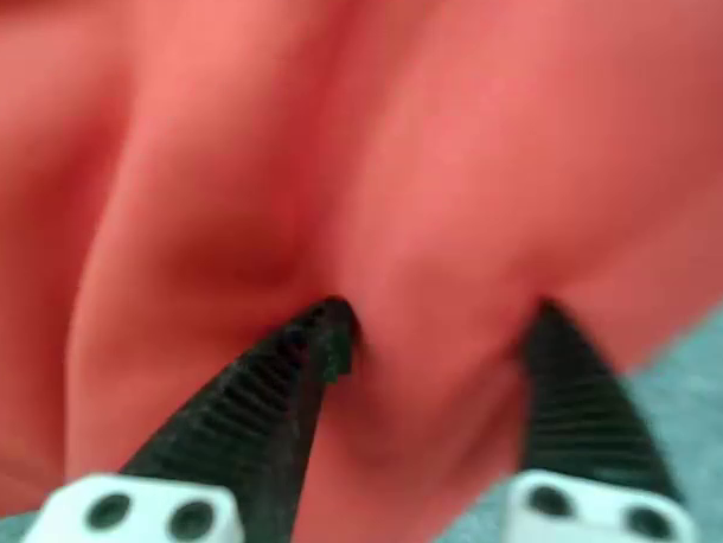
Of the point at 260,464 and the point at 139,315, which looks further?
the point at 139,315

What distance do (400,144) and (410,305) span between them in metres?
0.035

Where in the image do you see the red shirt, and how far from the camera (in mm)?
(402,126), 111 mm

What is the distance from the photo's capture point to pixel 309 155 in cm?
11.7

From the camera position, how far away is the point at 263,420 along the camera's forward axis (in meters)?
0.096

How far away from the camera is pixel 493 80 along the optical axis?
10.3 centimetres

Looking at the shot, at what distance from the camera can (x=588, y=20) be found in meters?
0.098

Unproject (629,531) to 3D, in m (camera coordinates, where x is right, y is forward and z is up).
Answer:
(0.035, 0.071, -0.034)

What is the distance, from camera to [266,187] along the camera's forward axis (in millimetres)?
118

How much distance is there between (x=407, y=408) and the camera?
130mm

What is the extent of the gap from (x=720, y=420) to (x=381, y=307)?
0.087 metres

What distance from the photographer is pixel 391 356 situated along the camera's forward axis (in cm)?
12.6

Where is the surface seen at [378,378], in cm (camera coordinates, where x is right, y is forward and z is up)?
(0.4, 12.9, -2.6)

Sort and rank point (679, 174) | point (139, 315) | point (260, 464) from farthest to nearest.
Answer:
point (139, 315)
point (679, 174)
point (260, 464)

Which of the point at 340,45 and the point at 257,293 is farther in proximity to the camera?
the point at 257,293

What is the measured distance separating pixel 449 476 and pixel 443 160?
8.4cm

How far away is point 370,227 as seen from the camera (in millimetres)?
119

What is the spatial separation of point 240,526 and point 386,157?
0.074m
